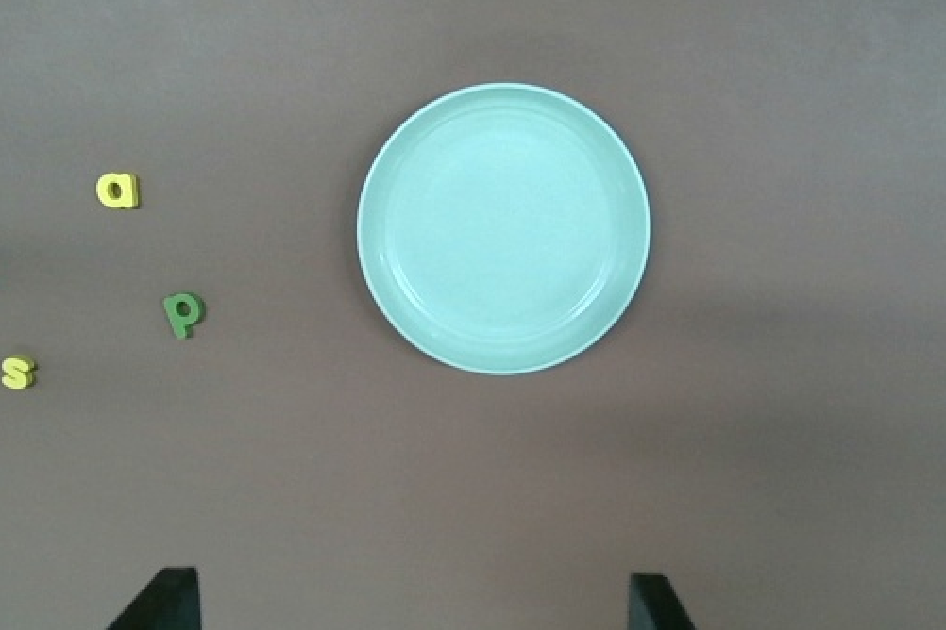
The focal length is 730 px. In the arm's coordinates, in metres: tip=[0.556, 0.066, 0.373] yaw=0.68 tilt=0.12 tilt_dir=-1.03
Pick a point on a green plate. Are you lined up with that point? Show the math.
Green plate: at (503, 227)
Going straight down, the gripper lands at: (457, 287)
Error right in the image: about 0.032 m
Error up in the image: about 0.043 m
Image right, in the arm's axes = (cos(yaw), sin(yaw)) = (cos(0.68), sin(0.68)) = (0.778, 0.629)
Image up, in the arm's axes = (-sin(yaw), cos(yaw)) = (-0.629, 0.778)
Move = error right * image right + error up * image up = 0.032 * (0.778, 0.629) + 0.043 * (-0.629, 0.778) = (-0.002, 0.054) m
Goal = tip + move = (0.556, 0.066) + (-0.002, 0.054) = (0.554, 0.120) m
Distance to move = sqrt((-0.002)^2 + 0.054^2) = 0.054 m
Lined up (within 0.02 m)? 0.054 >= 0.02, so no
